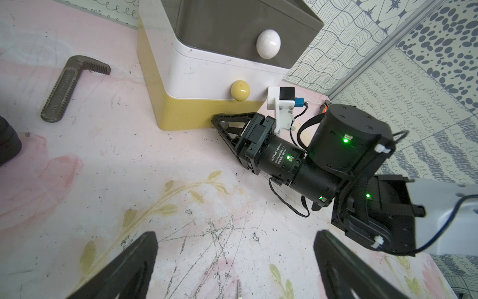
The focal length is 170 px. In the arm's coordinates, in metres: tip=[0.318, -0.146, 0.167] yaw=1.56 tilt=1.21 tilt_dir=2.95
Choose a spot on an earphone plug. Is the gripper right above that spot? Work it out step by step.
Earphone plug: at (239, 287)
Where the gripper would land: (181, 269)
Offset right in the picture ≈ 0.079 m
Offset up in the picture ≈ -0.015 m
Picture right, in the arm's axes = (cos(yaw), sin(yaw)) = (cos(1.56), sin(1.56)) = (0.011, 1.000)
Picture up, in the arm's axes = (-sin(yaw), cos(yaw)) = (-1.000, 0.011)
Move = offset right · picture right + offset up · picture up = 0.079 · (0.011, 1.000) + (-0.015) · (-1.000, 0.011) = (0.016, 0.079) m
New position = tip + move = (0.318, -0.146) + (0.016, 0.079) = (0.334, -0.067) m
Distance to move = √(0.016² + 0.079²) = 0.081 m
Lined up (within 0.02 m)? 0.081 ≥ 0.02, so no
